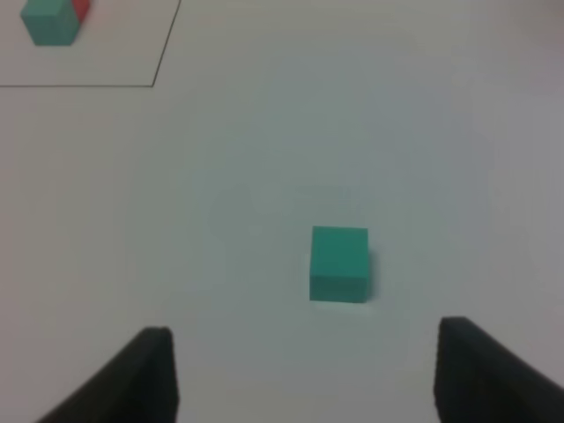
For a two-finger grasp, how wide is the teal cube? 4.2cm
What distance is there between the template at (115, 53) and the teal cube at (339, 265)? 36.1cm
